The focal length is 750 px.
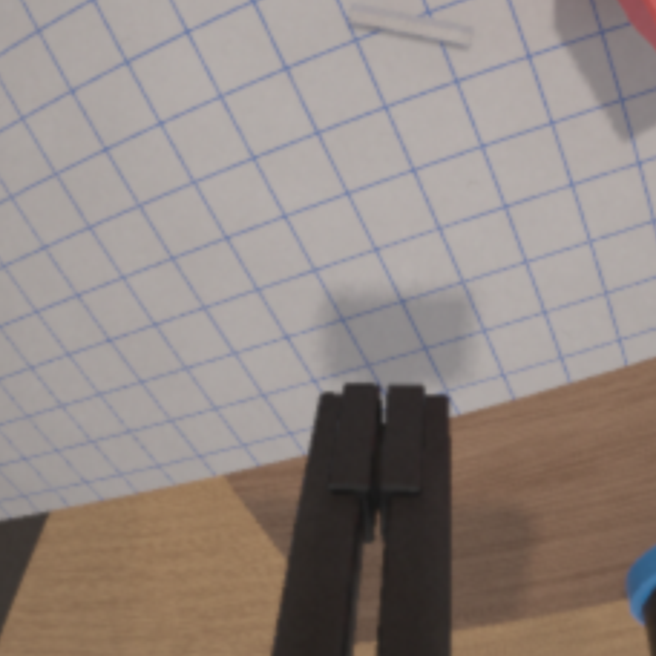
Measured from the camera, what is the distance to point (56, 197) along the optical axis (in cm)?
28.7

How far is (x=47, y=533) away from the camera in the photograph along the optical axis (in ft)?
6.06

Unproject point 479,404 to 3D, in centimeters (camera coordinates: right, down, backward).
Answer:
(6.7, 3.4, -32.8)

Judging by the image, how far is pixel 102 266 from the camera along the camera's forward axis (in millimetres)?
305

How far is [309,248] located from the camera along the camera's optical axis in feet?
0.95

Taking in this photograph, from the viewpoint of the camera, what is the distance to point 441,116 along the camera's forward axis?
0.815 ft

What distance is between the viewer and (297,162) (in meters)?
0.27

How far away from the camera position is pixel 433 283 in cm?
29.1

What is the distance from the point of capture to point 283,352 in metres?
0.32

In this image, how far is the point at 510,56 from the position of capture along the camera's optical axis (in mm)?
232
